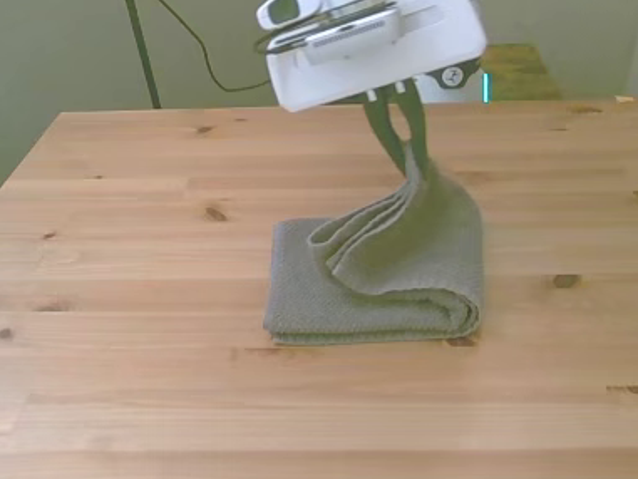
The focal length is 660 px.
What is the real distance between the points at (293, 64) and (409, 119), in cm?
11.9
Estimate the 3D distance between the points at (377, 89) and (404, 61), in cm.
4.0
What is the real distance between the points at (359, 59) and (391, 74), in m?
0.032
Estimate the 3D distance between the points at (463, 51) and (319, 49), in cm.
13.1
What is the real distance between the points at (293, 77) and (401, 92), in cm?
10.1
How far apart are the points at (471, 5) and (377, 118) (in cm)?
13.4
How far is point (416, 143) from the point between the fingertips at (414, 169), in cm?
3.3
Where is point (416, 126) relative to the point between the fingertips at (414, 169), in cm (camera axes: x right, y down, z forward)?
-0.1, -4.1, -2.6
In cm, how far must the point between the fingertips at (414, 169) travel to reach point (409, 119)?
5.5
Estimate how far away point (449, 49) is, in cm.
58.0
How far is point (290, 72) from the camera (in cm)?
61.6
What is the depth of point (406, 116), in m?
0.616
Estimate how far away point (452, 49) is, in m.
0.579
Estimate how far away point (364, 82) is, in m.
0.606
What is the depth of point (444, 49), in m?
0.581
